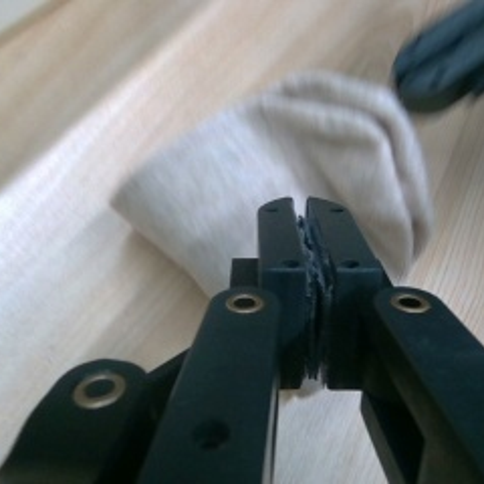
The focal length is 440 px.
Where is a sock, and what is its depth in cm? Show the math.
Position in the image: (295, 152)
Opposite edges: (111, 198), (424, 168)
Size in pixels = sqrt((424 - 111)^2 + (198 - 168)^2) = 314 px
Physical size: about 8.6 cm
Distance from the camera = focal length * physical size / size in pixels = 440 * 8.6 / 314 = 12.1 cm
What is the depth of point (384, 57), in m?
0.224
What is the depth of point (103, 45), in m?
0.176
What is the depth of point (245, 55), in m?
0.196
